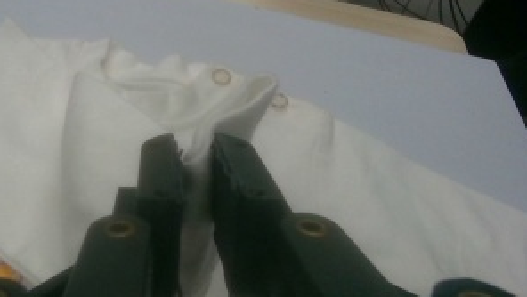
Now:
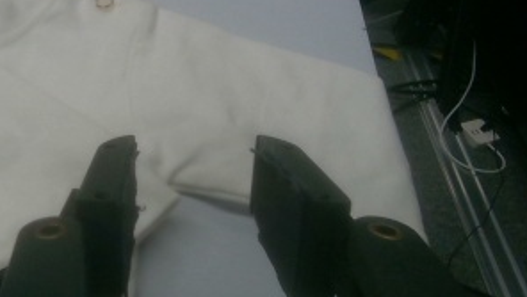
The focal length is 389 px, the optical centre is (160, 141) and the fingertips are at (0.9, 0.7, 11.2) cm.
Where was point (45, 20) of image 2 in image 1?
[222, 111]
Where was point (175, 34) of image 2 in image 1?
[354, 150]
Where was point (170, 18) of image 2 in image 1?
[346, 131]
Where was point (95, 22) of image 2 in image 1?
[270, 121]
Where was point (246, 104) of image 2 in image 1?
[440, 244]
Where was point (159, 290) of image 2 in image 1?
out of view
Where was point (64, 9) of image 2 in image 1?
[240, 102]
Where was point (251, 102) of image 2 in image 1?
[446, 243]
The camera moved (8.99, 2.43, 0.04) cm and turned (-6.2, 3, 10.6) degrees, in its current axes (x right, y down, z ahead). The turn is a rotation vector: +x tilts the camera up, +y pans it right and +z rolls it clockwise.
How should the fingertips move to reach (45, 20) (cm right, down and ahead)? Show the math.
Match in image 1: (222, 111)
Lens distortion: small
Corrected for the turn = (222, 111) rotated by (6.2, -3, -10.6) degrees = (192, 60)
Disparity in x = 192 - 45 = 147 px
Pixels from centre = 192 - 160 = 32 px
Depth = (focal length * move right - pixels from centre * move ahead) / disparity = (389 * 8.99 - 32 * 0.04) / 147 = (3497.11 - 1.28) / 147 = 3495.83 / 147 = 23.8 cm
Right of the camera = (x - centre x) * depth / focal length = (45 - 160) * 23.8 / 389 = -7.0 cm
Down from the camera = (y - centre y) * depth / focal length = (20 - 141) * 23.8 / 389 = -7.4 cm
From the fingertips = (right, down, depth) - fingertips = (-7.0, -7.4, 23.8) - (0.9, 0.7, 11.2) = (-7.9, -8.1, 12.6) cm
Between the fingers? no
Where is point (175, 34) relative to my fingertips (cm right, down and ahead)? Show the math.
Match in image 1: (354, 150)
Lens distortion: small
Corrected for the turn = (354, 150) rotated by (6.2, -3, -10.6) degrees = (325, 75)
Disparity in x = 325 - 175 = 150 px
Pixels from centre = 325 - 160 = 165 px
Depth = (focal length * move right - pixels from centre * move ahead) / disparity = (389 * 8.99 - 165 * 0.04) / 150 = (3497.11 - 6.6) / 150 = 3490.51 / 150 = 23.3 cm
Right of the camera = (x - centre x) * depth / focal length = (175 - 160) * 23.3 / 389 = 0.9 cm
Down from the camera = (y - centre y) * depth / focal length = (34 - 141) * 23.3 / 389 = -6.4 cm
From the fingertips = (right, down, depth) - fingertips = (0.9, -6.4, 23.3) - (0.9, 0.7, 11.2) = (0.0, -7.1, 12.1) cm
Between the fingers? no
